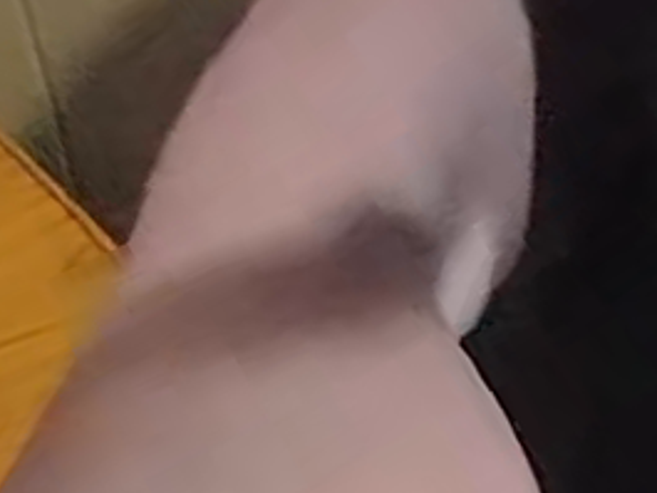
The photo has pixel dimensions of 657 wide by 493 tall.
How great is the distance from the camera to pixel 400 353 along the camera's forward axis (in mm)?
187

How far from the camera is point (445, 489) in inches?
7.02

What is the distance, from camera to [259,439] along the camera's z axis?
0.577 feet

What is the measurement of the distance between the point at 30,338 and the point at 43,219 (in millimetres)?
37

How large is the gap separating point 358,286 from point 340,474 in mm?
31

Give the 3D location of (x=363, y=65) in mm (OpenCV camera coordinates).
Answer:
(7, -36, 283)

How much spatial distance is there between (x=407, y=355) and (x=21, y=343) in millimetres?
191

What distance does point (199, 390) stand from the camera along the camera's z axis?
0.594 feet

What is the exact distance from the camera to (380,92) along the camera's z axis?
278 mm

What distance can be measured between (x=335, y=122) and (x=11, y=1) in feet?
1.14

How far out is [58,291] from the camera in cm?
36.5

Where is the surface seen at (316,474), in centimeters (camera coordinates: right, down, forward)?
(-0.2, 2.8, 17.4)

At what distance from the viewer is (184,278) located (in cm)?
19.6

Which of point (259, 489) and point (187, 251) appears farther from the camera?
point (187, 251)

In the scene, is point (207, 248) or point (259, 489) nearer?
point (259, 489)

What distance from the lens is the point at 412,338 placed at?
7.46 inches

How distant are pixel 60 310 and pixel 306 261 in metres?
0.18

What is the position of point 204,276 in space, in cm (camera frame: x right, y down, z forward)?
(-1.7, 0.4, 19.5)

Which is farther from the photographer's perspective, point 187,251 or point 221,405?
point 187,251

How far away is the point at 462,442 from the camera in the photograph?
0.18m

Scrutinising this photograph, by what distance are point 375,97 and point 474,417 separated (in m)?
0.10
